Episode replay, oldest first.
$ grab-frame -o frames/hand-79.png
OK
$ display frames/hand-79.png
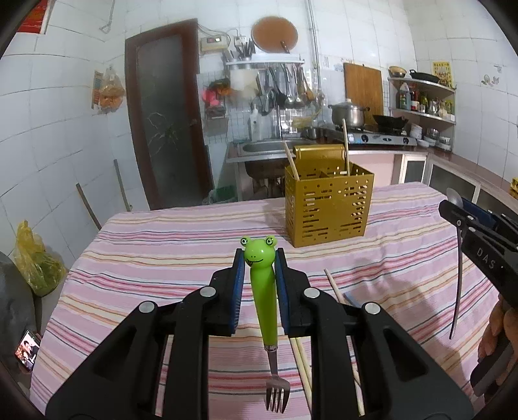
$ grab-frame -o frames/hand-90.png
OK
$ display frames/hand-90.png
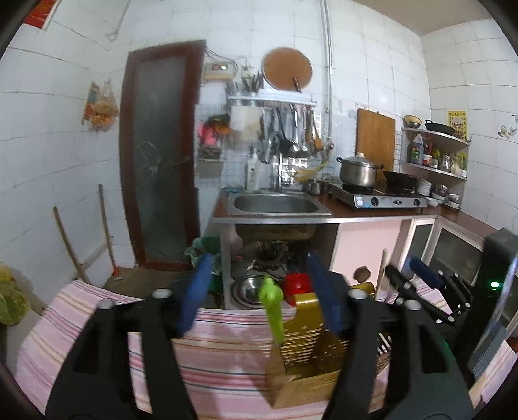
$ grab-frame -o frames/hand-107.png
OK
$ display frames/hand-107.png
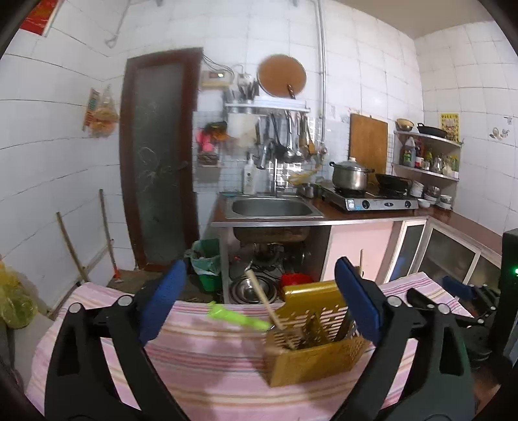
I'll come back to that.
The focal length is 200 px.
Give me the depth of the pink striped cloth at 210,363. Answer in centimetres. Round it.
26cm
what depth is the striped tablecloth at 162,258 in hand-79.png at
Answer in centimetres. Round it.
33cm
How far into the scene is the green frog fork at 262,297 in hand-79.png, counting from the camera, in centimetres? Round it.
11cm
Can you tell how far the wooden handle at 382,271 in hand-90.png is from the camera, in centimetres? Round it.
19cm
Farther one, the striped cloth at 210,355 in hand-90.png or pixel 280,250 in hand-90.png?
Pixel 280,250 in hand-90.png
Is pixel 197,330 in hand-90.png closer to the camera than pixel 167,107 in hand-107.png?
Yes
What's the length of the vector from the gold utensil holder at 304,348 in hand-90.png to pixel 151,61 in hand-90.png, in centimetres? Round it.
178cm
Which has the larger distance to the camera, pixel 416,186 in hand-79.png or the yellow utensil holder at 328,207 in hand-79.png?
Pixel 416,186 in hand-79.png
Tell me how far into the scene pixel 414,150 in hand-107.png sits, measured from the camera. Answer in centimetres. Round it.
135cm
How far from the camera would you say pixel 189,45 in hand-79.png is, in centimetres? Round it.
112cm
